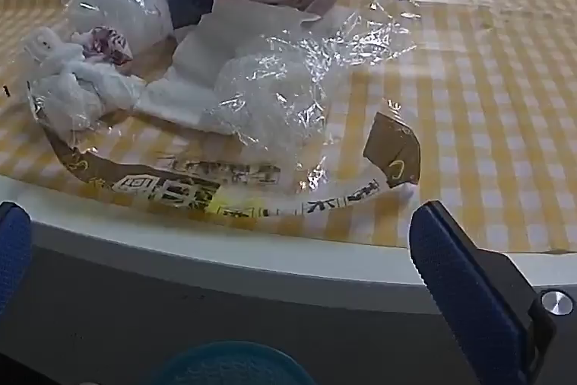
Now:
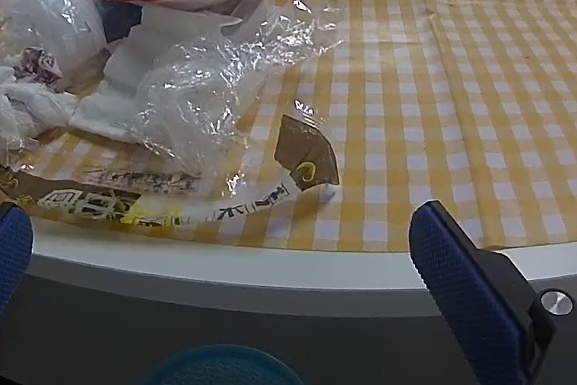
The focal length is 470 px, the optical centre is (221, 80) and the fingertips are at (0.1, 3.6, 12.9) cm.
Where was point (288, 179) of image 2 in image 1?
[380, 176]
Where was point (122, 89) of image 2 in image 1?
[193, 77]
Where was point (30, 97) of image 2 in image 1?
[99, 77]
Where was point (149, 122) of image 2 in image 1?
[237, 112]
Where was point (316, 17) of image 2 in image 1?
[393, 21]
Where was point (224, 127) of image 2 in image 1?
[313, 121]
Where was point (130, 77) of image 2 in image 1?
[202, 65]
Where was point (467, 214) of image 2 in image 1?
[534, 219]
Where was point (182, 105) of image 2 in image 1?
[271, 96]
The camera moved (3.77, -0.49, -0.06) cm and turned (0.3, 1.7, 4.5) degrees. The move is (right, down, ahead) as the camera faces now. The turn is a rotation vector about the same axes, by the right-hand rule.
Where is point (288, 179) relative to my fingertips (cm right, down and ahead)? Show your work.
Match in image 1: (380, 176)
Lens distortion: too large to triangulate
Estimated depth: about 19.4 cm
Right of the camera: about 2.9 cm
Down from the camera: about 4.2 cm
From the fingertips = (right, down, depth) - fingertips = (2.9, 4.2, 19.4) - (0.1, 3.6, 12.9) = (2.8, 0.6, 6.5) cm
Between the fingers? no
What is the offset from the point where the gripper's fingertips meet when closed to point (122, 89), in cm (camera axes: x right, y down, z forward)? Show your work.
Match in image 1: (193, 77)
Lens distortion: small
Without the rotation = (193, 77) rotated by (-0.3, -1.7, -4.5) degrees = (179, 82)
Parallax in x = 179 - 122 = 57 px
Pixels from centre = 179 - 221 = -42 px
Depth = (focal length * move right - pixels from centre * move ahead) / parallax = (470 * 3.77 - (-42) * (-0.06)) / 57 = (1771.9 - 2.52) / 57 = 1769.38 / 57 = 31.0 cm
Right of the camera = (x - centre x) * depth / focal length = (122 - 221) * 31.0 / 470 = -6.5 cm
Down from the camera = (y - centre y) * depth / focal length = (89 - 80) * 31.0 / 470 = 0.6 cm
From the fingertips = (right, down, depth) - fingertips = (-6.5, 0.6, 31.0) - (0.1, 3.6, 12.9) = (-6.6, -3.0, 18.1) cm
Between the fingers? no
